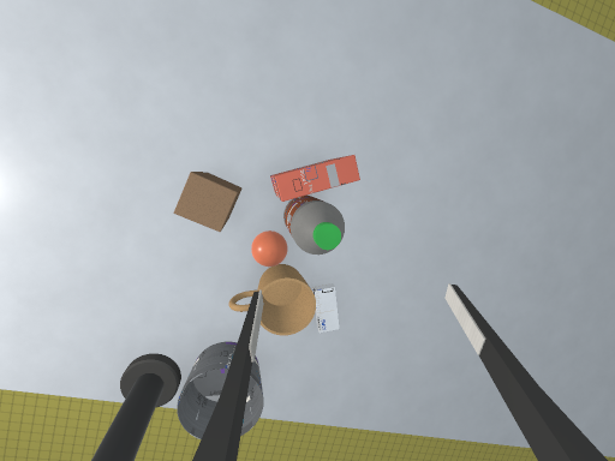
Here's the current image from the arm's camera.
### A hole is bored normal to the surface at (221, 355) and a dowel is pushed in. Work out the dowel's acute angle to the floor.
5°

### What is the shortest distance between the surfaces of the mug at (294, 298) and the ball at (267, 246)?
0.6 cm

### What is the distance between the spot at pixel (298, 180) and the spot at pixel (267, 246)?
13.1 cm

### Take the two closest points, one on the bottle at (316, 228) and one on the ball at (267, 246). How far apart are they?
1.3 cm

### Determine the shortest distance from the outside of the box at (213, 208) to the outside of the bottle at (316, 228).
7.5 cm

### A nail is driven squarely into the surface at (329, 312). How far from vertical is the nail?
0°

